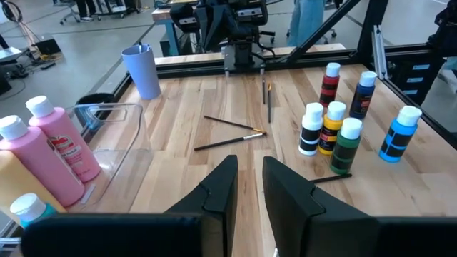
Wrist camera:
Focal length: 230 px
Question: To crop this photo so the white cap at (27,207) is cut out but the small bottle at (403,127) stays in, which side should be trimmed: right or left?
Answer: Left.

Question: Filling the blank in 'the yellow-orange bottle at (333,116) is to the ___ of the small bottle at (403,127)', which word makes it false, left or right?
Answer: Right.

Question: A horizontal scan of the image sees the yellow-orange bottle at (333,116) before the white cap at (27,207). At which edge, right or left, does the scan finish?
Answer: Left.

